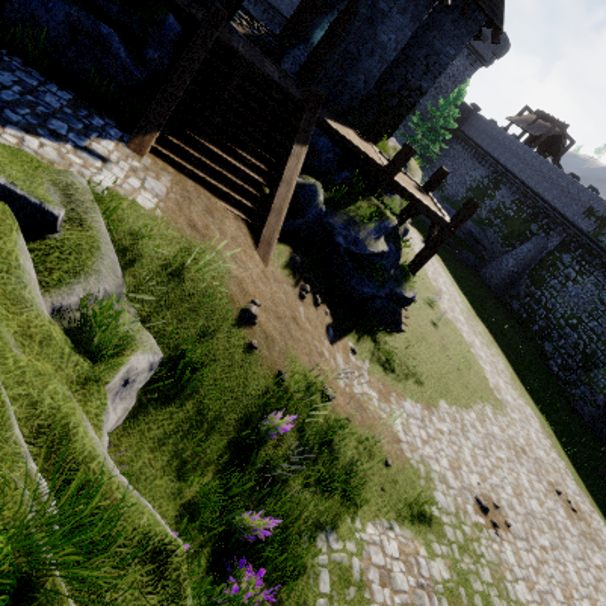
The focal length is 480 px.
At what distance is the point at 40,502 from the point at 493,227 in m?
43.0

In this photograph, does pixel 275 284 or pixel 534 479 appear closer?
pixel 275 284

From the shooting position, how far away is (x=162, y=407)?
24.0ft

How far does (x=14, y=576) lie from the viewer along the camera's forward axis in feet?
10.6

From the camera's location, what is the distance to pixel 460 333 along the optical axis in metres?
21.6

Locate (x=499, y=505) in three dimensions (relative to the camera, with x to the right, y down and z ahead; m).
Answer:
(5.18, 5.28, 12.26)

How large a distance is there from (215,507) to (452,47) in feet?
57.4

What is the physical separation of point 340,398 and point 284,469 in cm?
290

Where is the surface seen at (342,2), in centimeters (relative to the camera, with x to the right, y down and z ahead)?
(182, -1324, 2072)

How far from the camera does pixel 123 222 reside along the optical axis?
7.58m

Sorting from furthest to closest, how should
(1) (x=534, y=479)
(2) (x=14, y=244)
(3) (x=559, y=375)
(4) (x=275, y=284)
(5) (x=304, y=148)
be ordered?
(3) (x=559, y=375)
(1) (x=534, y=479)
(5) (x=304, y=148)
(4) (x=275, y=284)
(2) (x=14, y=244)

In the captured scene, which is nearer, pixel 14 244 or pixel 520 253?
pixel 14 244

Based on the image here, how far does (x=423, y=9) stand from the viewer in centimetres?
1387

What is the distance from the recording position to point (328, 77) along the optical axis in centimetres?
1492

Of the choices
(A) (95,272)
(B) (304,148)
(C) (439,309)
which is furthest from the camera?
(C) (439,309)

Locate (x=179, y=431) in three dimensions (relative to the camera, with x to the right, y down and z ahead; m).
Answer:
(-1.73, 1.85, 7.40)

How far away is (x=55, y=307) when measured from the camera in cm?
567

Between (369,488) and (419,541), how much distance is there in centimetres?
139

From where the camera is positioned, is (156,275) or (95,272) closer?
(95,272)

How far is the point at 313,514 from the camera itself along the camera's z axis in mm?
8348

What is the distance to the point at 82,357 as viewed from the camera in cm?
532

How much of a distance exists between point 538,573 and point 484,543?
6.28 ft

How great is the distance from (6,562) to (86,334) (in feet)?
10.2
